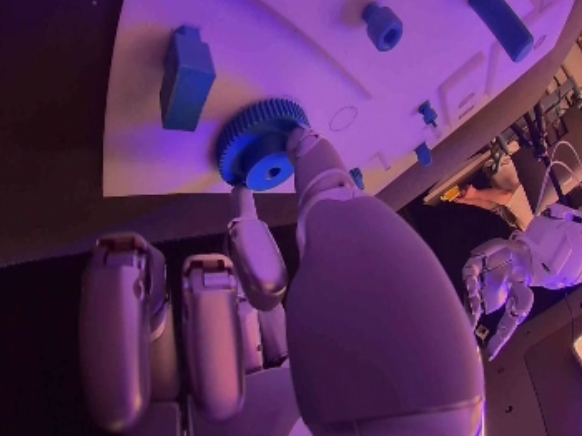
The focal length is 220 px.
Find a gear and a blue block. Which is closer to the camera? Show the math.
Gear: pixel (260, 143), depth ≈ 11.4 cm
Blue block: pixel (187, 77), depth ≈ 5.3 cm
Depths: 5.3 < 11.4
Closer to the camera: blue block
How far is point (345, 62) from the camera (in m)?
0.094
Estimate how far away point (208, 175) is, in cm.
14.1
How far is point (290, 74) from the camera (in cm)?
10.1
